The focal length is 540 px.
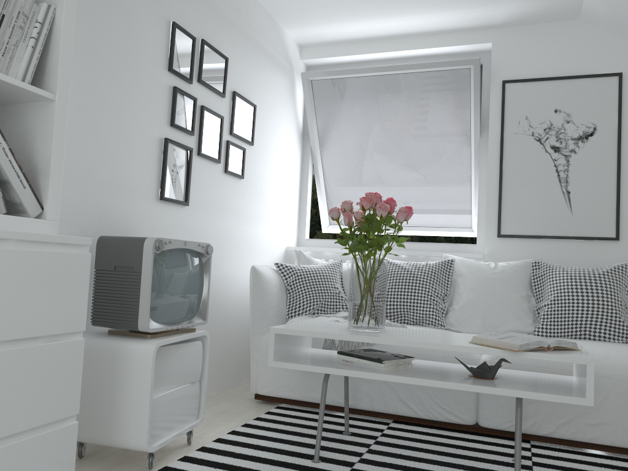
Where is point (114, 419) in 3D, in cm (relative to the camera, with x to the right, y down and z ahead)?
(-71, 66, 194)

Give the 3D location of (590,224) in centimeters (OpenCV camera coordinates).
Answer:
(175, -7, 345)

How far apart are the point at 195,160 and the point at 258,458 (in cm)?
155

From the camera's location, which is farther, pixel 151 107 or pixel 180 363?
pixel 151 107

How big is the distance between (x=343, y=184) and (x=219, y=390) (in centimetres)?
196

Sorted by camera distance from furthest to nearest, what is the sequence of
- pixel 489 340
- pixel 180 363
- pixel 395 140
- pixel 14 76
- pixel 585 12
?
pixel 395 140, pixel 585 12, pixel 180 363, pixel 489 340, pixel 14 76

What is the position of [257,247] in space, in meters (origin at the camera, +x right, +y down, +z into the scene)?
(-0.38, 0.08, 3.64)

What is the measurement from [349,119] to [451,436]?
246 centimetres

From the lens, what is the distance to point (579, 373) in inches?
79.7

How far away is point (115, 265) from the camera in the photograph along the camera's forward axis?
79.6 inches

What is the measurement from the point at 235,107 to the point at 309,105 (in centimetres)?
102

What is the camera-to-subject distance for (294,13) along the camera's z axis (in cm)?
370

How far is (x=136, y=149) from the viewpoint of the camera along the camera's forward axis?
247 centimetres

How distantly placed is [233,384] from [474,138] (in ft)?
7.75

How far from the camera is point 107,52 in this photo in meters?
2.27

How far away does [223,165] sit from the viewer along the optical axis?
3.20 m

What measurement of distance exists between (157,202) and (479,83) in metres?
2.35

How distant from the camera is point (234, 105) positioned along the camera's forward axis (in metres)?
3.26

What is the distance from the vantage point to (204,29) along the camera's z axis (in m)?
2.97

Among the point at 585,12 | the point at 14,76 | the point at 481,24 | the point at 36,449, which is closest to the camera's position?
the point at 36,449

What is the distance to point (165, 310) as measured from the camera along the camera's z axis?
6.84 feet

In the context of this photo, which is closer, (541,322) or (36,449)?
(36,449)
